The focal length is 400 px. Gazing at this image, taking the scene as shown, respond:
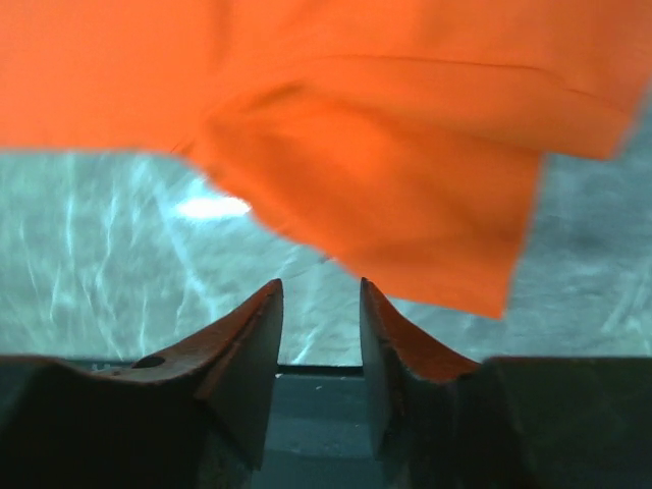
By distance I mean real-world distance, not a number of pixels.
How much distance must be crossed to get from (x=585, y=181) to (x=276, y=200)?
0.144m

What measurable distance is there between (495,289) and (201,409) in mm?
173

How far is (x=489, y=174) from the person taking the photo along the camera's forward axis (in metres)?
0.182

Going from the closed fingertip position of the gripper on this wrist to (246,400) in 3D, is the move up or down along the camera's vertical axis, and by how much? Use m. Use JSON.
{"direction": "down", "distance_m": 0.019}

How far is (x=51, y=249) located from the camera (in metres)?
0.259

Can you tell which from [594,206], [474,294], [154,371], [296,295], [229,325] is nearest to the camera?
[154,371]

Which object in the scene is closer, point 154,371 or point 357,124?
point 154,371

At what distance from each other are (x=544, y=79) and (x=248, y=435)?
0.557ft

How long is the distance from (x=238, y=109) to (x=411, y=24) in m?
0.087

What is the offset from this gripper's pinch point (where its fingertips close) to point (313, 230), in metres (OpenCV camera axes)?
(-0.006, -0.024, 0.061)

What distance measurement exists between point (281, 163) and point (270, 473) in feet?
0.739

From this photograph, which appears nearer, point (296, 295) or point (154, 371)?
point (154, 371)

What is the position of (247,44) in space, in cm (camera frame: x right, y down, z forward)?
(-4.0, -9.1, 18.3)

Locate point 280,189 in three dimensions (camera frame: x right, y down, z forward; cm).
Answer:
(-2.7, -2.6, 20.1)

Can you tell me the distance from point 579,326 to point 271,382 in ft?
0.532

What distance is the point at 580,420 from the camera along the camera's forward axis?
0.031 meters

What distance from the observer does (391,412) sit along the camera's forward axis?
0.070 meters

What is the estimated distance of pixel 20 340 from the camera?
0.982 feet

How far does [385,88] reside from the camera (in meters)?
0.171

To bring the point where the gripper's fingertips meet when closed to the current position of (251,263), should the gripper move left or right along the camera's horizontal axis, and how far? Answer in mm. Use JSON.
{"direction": "left", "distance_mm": 42}

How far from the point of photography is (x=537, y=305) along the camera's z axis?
202 mm

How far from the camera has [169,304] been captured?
10.01 inches

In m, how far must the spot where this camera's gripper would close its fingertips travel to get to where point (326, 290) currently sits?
0.077

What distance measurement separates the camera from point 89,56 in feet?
0.666

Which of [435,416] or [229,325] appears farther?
[229,325]

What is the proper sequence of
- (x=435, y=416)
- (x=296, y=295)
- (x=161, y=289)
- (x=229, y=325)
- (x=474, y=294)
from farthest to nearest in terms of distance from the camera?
1. (x=161, y=289)
2. (x=296, y=295)
3. (x=474, y=294)
4. (x=229, y=325)
5. (x=435, y=416)

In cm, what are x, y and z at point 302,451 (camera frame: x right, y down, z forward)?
(-2.2, 14.4, 27.3)
